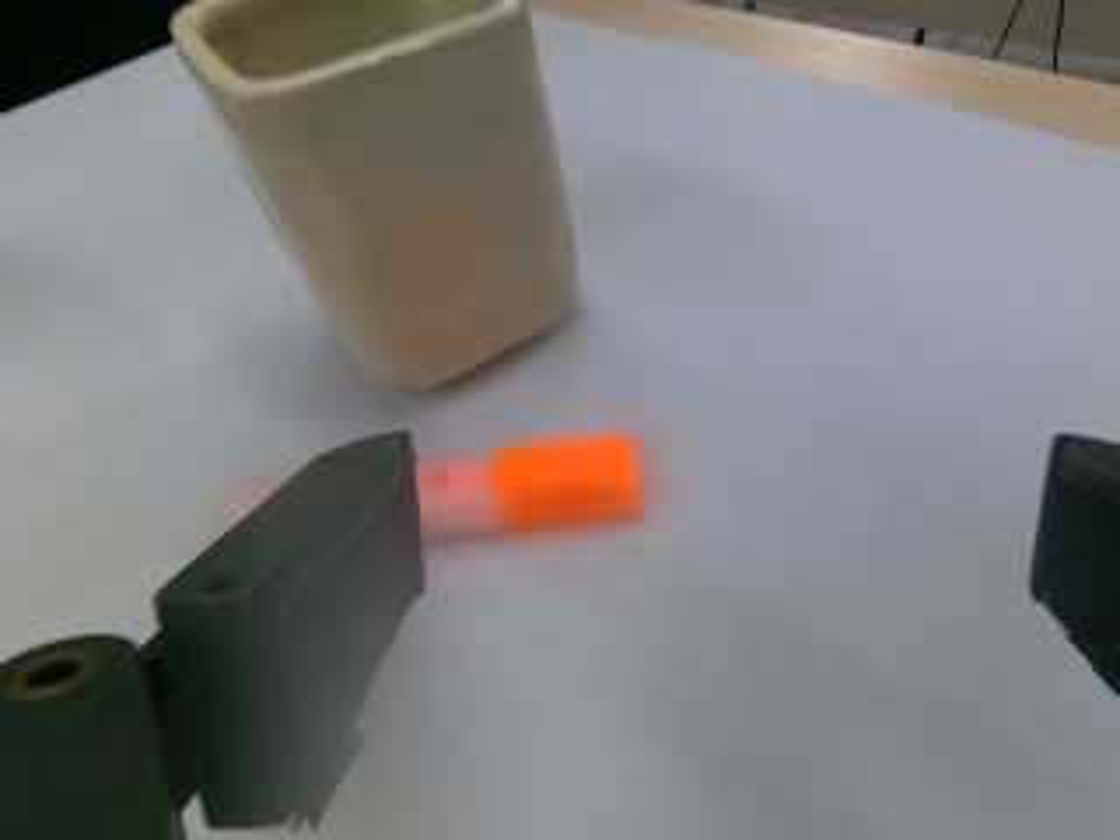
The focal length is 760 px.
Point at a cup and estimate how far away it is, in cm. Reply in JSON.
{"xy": [376, 96], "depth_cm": 18.0}
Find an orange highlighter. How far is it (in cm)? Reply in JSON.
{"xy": [551, 481], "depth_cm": 20.8}
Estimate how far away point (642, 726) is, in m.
0.175
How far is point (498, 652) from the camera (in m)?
0.190
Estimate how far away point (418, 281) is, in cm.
21.8
